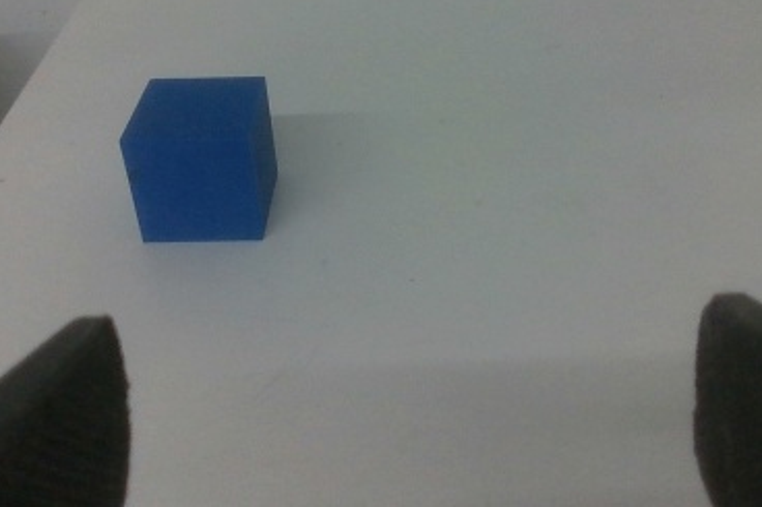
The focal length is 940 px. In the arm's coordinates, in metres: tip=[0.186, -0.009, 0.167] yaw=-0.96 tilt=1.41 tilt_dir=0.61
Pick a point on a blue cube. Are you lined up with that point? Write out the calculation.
Blue cube: at (197, 135)
Where the gripper would land, going straight down: below the image
Error right in the image ≈ -0.080 m
Error up in the image ≈ 0.228 m
Image right, in the arm's axes = (cos(yaw), sin(yaw)) = (cos(-0.96), sin(-0.96)) = (0.574, -0.819)
Image up, in the arm's axes = (-sin(yaw), cos(yaw)) = (0.819, 0.574)
Move = error right × image right + error up × image up = -0.080 × (0.574, -0.819) + 0.228 × (0.819, 0.574) = (0.141, 0.196) m
New position = tip + move = (0.186, -0.009) + (0.141, 0.196) = (0.327, 0.187) m
Length of the move = √(0.141² + 0.196²) = 0.241 m
Lined up (within 0.02 m)? 0.241 ≥ 0.02, so no
